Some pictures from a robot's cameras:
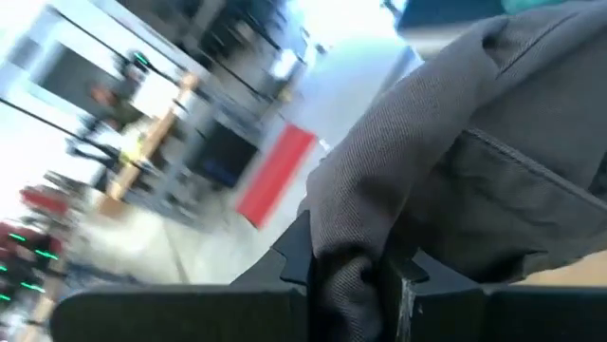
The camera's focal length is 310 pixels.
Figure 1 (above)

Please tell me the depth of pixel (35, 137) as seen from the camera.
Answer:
about 2.84 metres
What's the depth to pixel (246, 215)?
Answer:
about 2.45 metres
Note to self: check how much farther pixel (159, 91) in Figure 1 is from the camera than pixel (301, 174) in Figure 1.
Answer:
about 0.34 metres
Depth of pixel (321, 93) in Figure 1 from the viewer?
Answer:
about 2.57 metres
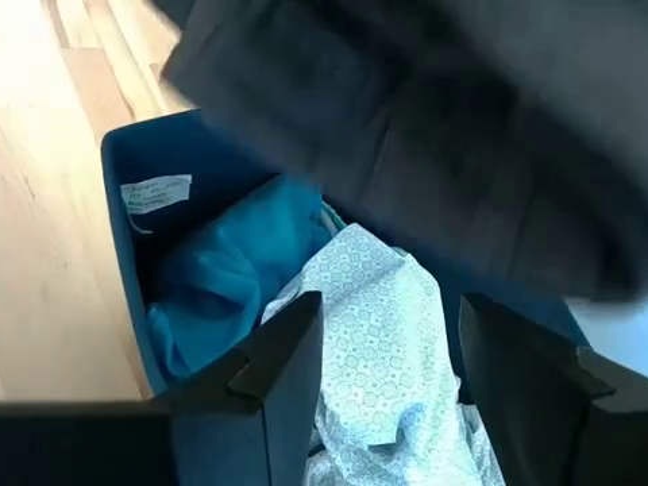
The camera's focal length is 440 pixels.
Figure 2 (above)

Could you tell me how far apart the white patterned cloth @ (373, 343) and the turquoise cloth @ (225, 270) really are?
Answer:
about 0.12 metres
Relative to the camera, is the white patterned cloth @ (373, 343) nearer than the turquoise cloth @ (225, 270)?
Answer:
yes
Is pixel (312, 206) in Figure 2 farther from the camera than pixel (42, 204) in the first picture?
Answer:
no
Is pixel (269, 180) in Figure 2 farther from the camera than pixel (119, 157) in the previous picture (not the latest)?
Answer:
no
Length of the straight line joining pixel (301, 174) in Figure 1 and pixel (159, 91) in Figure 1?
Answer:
about 1.41 metres
